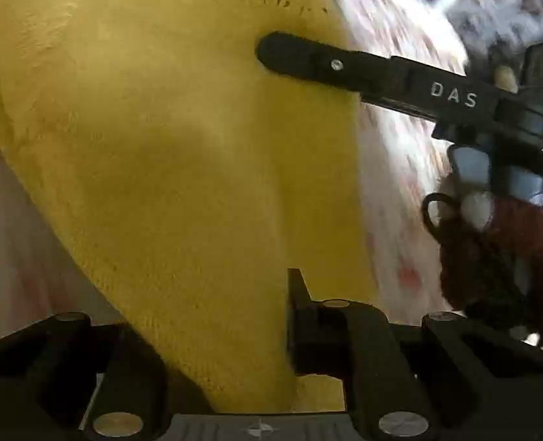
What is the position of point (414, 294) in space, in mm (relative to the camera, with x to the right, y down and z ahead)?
(102, 54, 334)

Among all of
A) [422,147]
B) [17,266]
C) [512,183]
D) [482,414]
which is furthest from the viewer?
[422,147]

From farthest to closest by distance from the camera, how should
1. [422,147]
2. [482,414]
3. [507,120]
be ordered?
[422,147], [507,120], [482,414]

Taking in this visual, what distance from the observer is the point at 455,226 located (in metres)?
0.238

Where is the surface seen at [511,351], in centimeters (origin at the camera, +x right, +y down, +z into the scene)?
(4.5, 2.5, 8.0)

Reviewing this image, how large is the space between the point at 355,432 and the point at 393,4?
56.5 centimetres

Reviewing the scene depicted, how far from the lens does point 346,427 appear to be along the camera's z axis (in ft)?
0.211

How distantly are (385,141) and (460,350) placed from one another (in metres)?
0.297

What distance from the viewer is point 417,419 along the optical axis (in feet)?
0.209

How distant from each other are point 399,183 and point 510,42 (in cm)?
57.3

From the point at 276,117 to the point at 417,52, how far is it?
16.35 inches

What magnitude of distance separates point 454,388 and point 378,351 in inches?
0.61

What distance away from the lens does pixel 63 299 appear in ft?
0.459

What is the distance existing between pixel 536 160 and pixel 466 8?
632 millimetres

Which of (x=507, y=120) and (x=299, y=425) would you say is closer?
(x=299, y=425)

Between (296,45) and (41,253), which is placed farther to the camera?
(296,45)

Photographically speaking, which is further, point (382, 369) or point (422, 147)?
point (422, 147)

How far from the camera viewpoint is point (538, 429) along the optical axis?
0.057 meters

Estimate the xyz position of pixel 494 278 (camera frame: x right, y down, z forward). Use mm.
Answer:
(115, 32, 231)

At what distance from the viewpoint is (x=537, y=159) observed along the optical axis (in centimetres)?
20.7

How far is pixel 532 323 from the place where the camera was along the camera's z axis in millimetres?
238

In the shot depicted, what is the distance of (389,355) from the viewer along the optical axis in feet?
0.269

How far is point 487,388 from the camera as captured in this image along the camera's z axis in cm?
6.8
